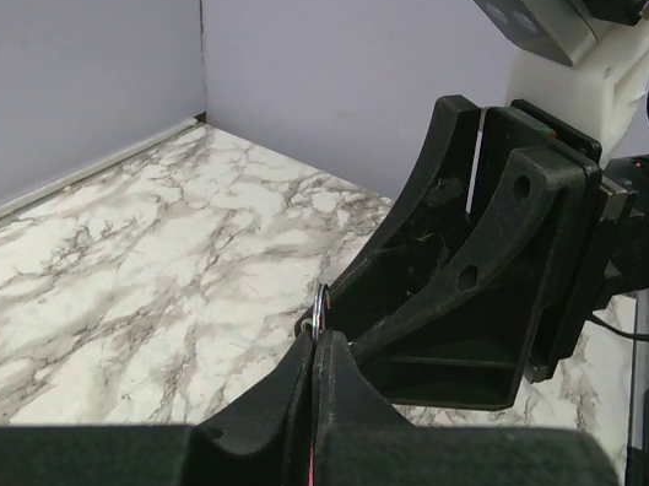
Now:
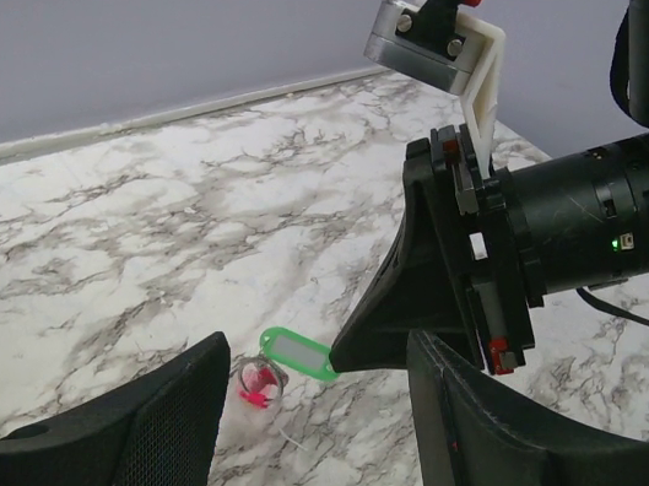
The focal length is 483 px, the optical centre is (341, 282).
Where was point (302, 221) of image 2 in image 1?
[101, 332]
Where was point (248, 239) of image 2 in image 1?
[37, 375]
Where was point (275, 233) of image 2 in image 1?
[70, 357]
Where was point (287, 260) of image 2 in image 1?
[90, 384]
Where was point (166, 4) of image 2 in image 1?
out of view
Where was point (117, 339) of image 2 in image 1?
out of view
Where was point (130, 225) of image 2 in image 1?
out of view
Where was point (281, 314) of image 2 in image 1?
hidden
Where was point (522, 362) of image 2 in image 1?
moved
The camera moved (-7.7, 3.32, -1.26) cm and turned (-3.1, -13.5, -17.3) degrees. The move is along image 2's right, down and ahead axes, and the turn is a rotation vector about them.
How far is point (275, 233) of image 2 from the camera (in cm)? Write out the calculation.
In image 1: (70, 357)
Lens distortion: small
Without the rotation = (70, 357) rotated by (3.1, 13.5, 17.3) degrees = (198, 265)
Parallax in x = 198 − 275 = -77 px
Pixels from centre = 198 − 341 = -143 px
Depth = (focal length × move right − pixels from centre × move ahead) ÷ parallax = (483 × (-7.7) − (-143) × (-1.26)) ÷ (-77) = (-3719.1 − 180.18) ÷ (-77) = -3899.28 ÷ (-77) = 50.6 cm
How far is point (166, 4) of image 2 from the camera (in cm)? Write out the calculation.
In image 1: out of view, so can't triangulate
Depth ≈ 52.7 cm
